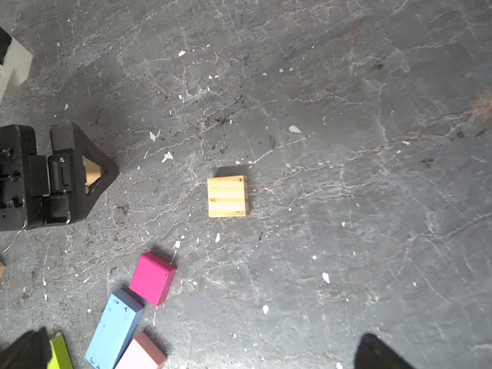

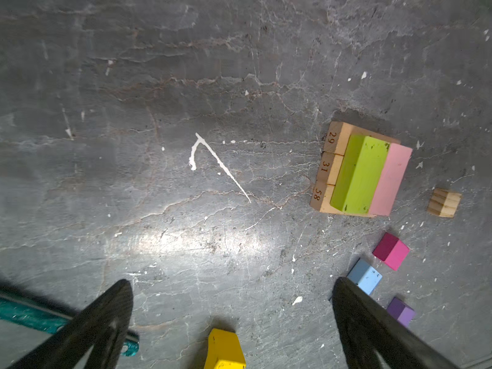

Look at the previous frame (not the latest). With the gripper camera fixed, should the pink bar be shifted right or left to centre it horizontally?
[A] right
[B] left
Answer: [A]
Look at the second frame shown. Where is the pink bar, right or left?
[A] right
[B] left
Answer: [A]
